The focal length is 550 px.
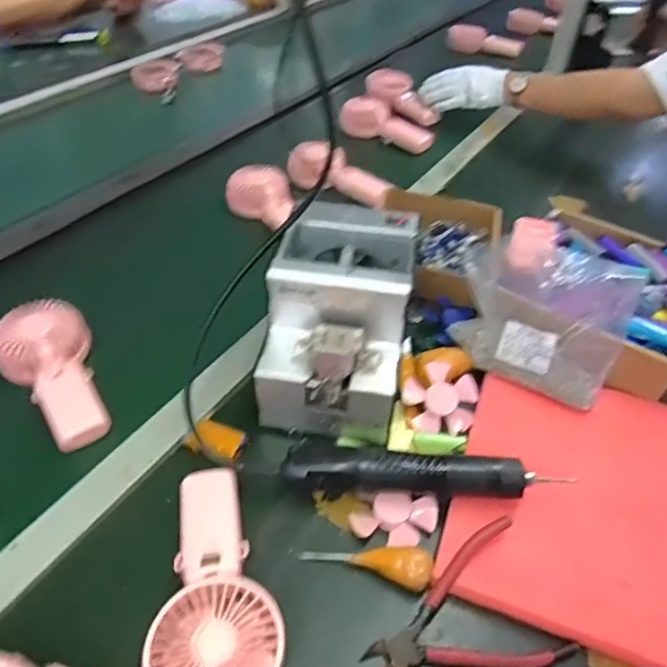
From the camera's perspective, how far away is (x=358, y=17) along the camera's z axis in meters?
2.130

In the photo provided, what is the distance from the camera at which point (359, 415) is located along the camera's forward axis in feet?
1.597

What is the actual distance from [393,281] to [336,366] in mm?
86

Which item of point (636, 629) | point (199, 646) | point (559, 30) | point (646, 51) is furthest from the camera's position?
point (559, 30)

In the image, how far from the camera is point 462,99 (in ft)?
3.262

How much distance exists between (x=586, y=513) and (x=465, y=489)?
0.361 ft

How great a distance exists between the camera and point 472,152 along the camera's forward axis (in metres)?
0.931

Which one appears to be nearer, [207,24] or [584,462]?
[584,462]

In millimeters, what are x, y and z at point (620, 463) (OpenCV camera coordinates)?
(258, 116, 495)

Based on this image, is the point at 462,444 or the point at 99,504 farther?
the point at 462,444

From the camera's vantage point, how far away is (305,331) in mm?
501

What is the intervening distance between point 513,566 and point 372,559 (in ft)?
0.364

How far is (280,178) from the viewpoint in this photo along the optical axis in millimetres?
798

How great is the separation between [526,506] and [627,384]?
185 mm

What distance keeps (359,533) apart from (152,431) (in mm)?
209

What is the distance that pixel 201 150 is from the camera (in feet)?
3.513

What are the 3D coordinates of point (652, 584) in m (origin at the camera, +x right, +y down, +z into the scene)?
(0.246, 0.194, 0.426)

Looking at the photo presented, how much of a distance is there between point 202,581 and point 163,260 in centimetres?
77.6

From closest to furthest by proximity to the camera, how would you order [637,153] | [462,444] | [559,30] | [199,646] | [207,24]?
1. [199,646]
2. [462,444]
3. [637,153]
4. [559,30]
5. [207,24]

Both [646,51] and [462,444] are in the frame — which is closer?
[462,444]

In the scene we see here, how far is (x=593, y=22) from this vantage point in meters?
1.123

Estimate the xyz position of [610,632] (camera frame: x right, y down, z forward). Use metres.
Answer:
(0.202, 0.219, 0.403)

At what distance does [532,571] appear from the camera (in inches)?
17.07
